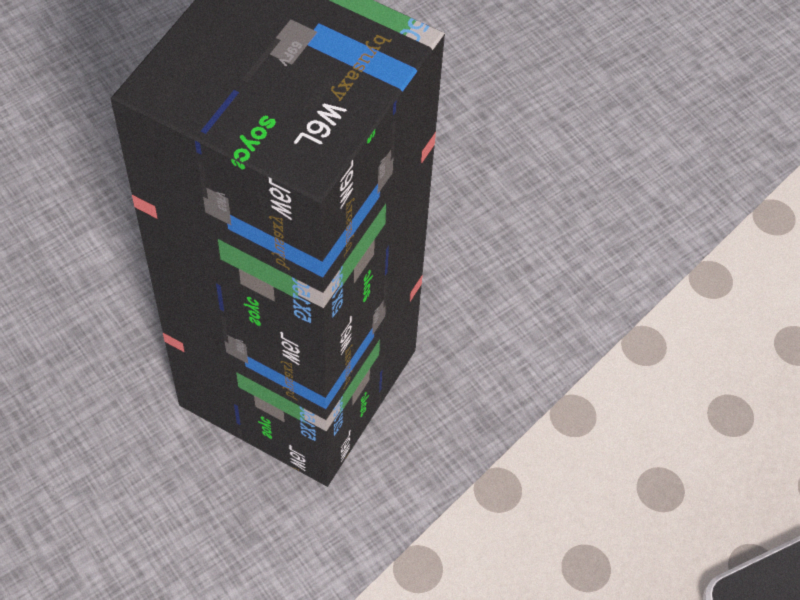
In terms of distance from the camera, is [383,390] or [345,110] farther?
[383,390]

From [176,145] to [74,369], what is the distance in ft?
0.68

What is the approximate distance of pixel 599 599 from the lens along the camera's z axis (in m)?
0.55

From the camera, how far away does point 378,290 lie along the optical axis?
1.641 feet

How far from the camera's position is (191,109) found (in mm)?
411

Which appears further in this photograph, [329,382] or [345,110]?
[329,382]

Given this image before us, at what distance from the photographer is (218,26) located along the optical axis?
0.43 m

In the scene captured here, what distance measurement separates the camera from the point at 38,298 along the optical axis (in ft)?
2.00

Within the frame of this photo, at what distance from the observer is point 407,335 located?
576 mm

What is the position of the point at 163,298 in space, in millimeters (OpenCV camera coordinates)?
(-83, -1, 508)

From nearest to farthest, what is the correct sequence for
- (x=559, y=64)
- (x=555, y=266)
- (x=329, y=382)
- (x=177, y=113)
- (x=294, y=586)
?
(x=177, y=113) < (x=329, y=382) < (x=294, y=586) < (x=555, y=266) < (x=559, y=64)

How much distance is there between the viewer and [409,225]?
497 mm

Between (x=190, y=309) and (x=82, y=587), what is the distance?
0.12m

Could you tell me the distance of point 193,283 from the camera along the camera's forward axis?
19.07 inches

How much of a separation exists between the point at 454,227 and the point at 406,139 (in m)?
0.19

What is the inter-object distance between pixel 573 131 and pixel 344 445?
7.75 inches

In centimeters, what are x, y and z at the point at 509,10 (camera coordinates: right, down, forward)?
(5.3, -14.1, 70.1)
